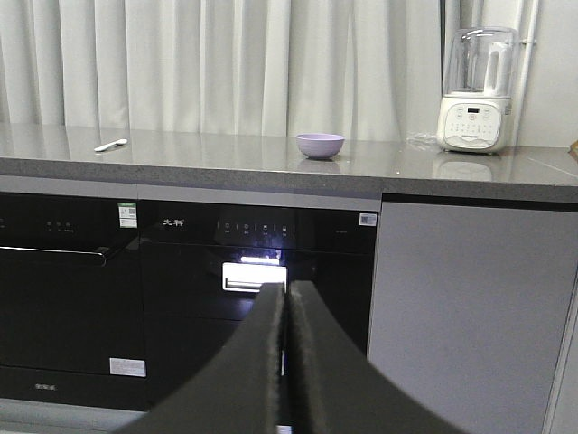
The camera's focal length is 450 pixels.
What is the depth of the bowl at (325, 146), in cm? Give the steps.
Actual span ≈ 11.4 cm
Endpoints: (298, 146), (341, 146)
Span in the image = 341 - 298 = 43 px
Depth = focal length × actual span / span in the image = 450 × 11.4 / 43 = 119.3 cm
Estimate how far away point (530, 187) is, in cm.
100.0
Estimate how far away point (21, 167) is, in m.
1.100
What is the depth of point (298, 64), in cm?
160.7
